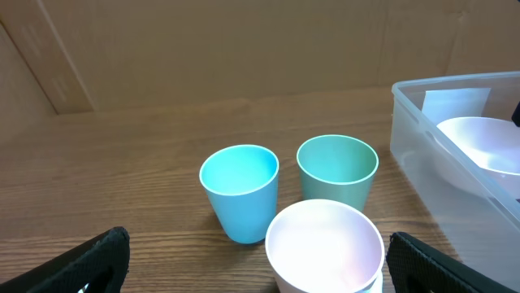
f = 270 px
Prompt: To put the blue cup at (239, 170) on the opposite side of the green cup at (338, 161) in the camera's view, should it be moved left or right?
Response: Right.

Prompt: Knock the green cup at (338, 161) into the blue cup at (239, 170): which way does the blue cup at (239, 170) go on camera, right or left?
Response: Left.

